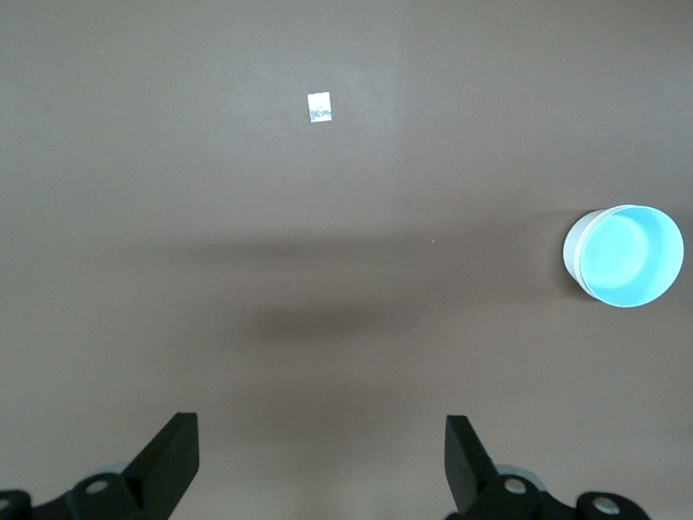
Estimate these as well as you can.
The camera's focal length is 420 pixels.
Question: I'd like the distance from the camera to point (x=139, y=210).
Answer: 481 mm

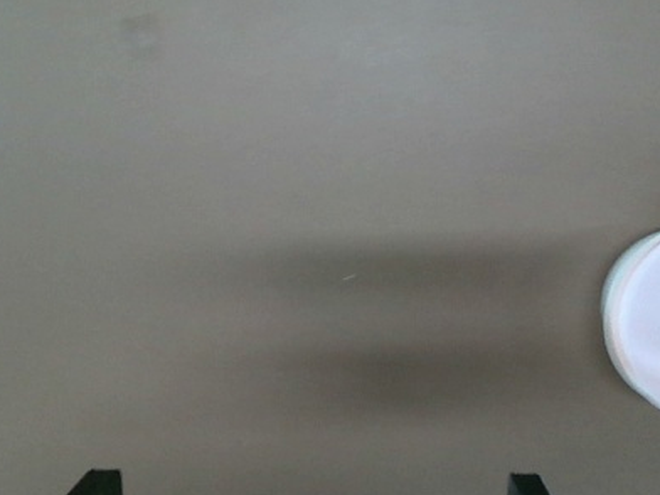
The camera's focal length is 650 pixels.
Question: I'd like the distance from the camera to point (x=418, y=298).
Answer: 436 mm

